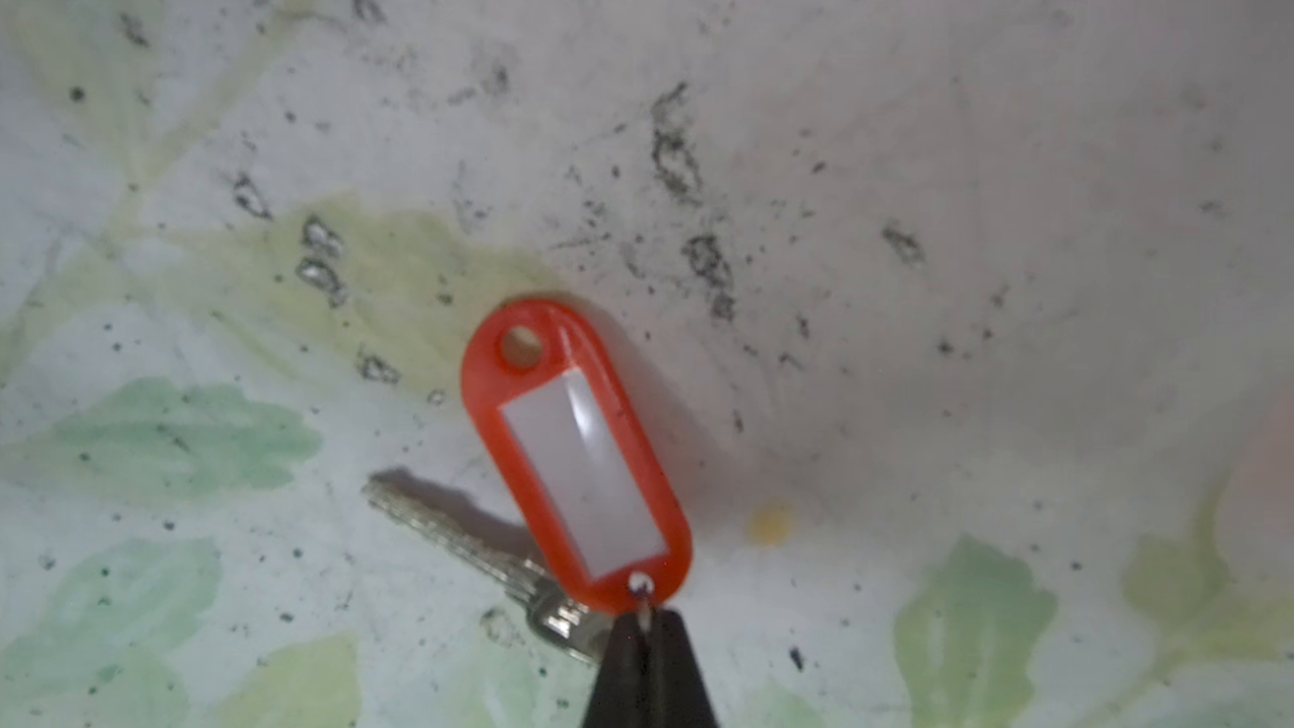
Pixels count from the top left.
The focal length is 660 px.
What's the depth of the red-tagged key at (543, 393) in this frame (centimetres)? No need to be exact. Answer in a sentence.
In camera coordinates, the red-tagged key at (543, 393) has a depth of 10 centimetres.
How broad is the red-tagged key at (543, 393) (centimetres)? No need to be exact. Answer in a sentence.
From the image, the width of the red-tagged key at (543, 393) is estimated at 2 centimetres.
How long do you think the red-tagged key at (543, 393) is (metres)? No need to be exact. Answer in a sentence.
Measured along its longest side, the red-tagged key at (543, 393) is about 0.05 metres.
